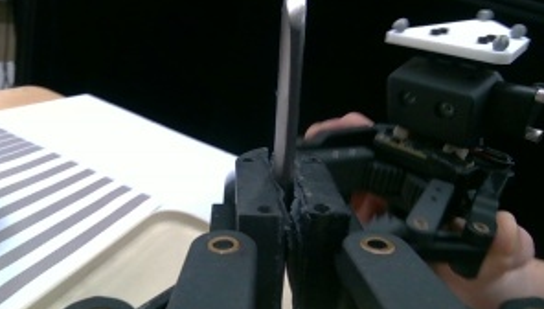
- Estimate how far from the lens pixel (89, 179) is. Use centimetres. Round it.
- 39 centimetres, roughly.
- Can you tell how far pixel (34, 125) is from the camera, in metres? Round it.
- Somewhere near 0.46 metres.
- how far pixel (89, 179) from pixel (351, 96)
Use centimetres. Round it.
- 82 centimetres or so.
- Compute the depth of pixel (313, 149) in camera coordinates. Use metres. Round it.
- That's 0.21 metres.
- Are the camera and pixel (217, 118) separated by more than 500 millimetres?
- Yes
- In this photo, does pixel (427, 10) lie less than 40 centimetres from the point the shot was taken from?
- No
